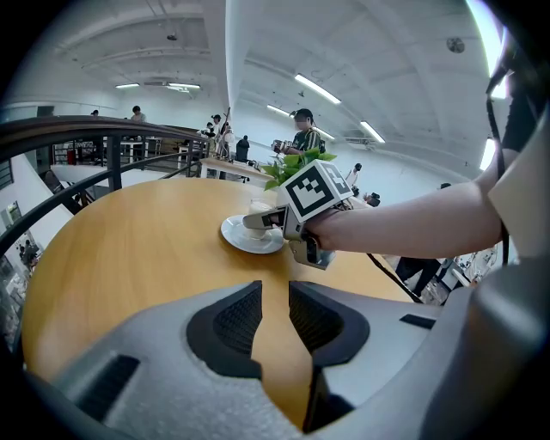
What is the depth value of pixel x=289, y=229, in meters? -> about 0.191 meters
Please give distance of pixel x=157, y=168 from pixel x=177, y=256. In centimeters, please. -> about 333.4 centimeters
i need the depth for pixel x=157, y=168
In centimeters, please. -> about 217.0 centimeters
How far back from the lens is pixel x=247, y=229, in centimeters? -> about 29.1 centimeters
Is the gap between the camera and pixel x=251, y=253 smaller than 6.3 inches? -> no
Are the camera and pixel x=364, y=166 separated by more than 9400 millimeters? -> no
